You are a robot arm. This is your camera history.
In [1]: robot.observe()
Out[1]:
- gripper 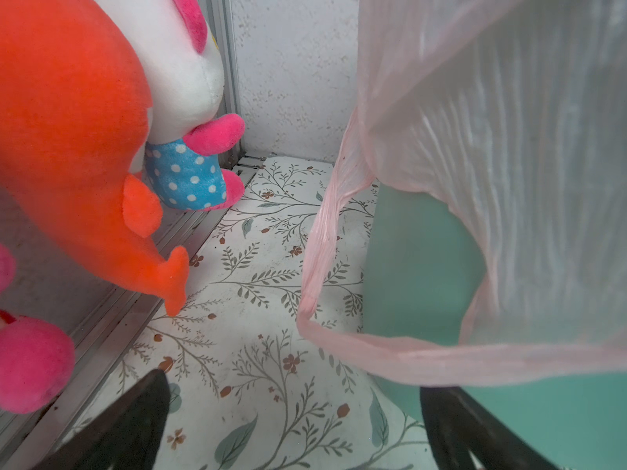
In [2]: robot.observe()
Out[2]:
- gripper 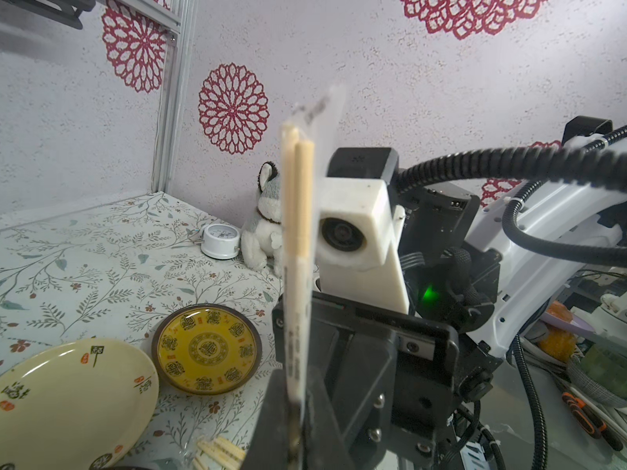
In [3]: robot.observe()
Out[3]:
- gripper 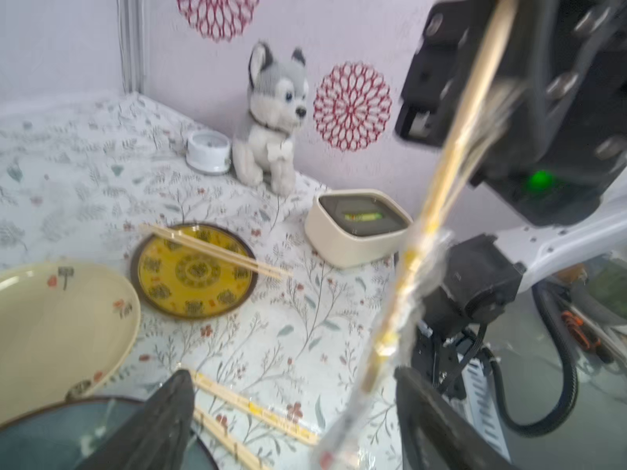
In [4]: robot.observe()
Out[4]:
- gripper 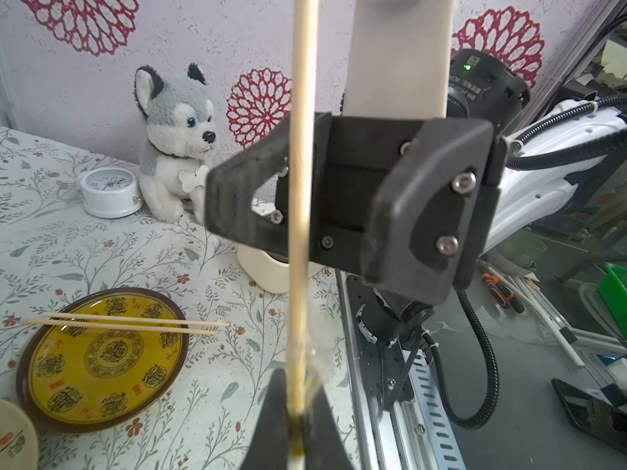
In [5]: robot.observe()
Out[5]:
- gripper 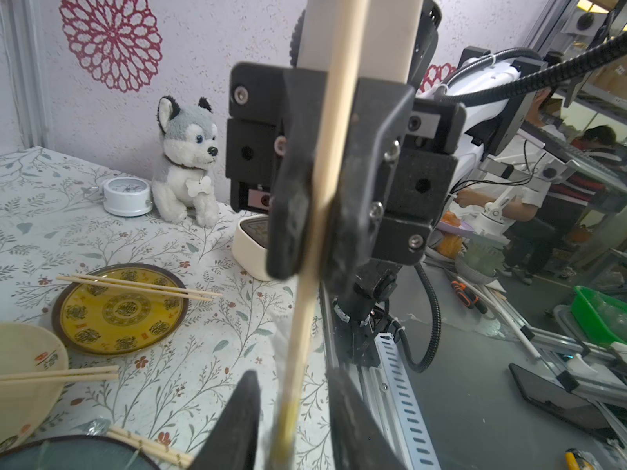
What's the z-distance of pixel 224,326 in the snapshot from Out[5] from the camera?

38.4 cm

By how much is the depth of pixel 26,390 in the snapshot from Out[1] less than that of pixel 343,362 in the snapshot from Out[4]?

27.1 cm

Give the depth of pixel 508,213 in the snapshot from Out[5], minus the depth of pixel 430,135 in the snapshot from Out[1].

68.3 cm

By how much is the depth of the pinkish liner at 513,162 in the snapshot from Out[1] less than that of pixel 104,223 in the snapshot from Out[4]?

35.3 cm

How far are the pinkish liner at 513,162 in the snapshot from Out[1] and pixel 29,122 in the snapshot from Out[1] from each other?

17.7 cm

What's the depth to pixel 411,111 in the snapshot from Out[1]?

7.4 cm

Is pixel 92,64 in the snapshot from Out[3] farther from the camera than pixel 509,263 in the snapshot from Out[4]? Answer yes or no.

No

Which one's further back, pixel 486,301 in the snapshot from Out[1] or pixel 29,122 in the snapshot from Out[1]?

Pixel 29,122 in the snapshot from Out[1]

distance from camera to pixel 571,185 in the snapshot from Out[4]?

27.3 cm

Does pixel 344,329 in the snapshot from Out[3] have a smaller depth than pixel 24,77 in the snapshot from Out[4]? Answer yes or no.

Yes

